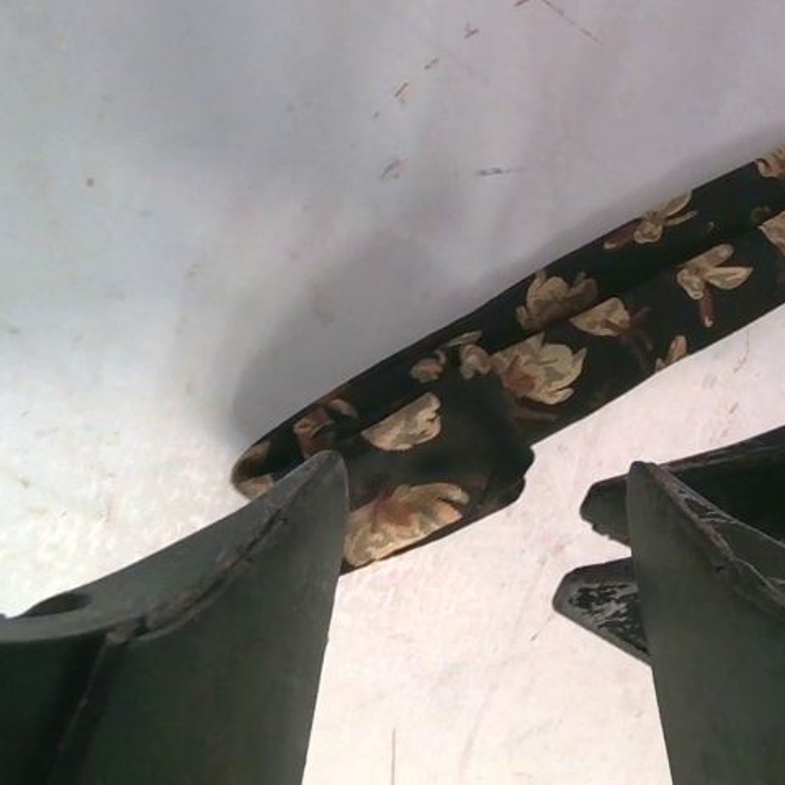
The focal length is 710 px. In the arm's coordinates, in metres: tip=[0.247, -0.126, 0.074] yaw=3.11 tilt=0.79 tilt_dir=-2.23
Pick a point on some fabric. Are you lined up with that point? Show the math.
Fabric: pixel (437, 421)
Going straight down, the gripper lands at: (429, 444)
Offset right in the picture: about 0.003 m
Offset up in the picture: about 0.005 m
Picture right, in the arm's axes = (cos(yaw), sin(yaw)) = (cos(3.11), sin(3.11)) = (-1.000, 0.032)
Picture up, in the arm's axes = (-sin(yaw), cos(yaw)) = (-0.032, -1.000)
Move = offset right * picture right + offset up * picture up = 0.003 * (-1.000, 0.032) + 0.005 * (-0.032, -1.000) = (-0.003, -0.005) m
Target = tip + move = (0.247, -0.126) + (-0.003, -0.005) = (0.244, -0.131) m
Length of the move = sqrt((-0.003)^2 + (-0.005)^2) = 0.006 m
Lined up (within 0.02 m)? 0.006 < 0.02, so yes
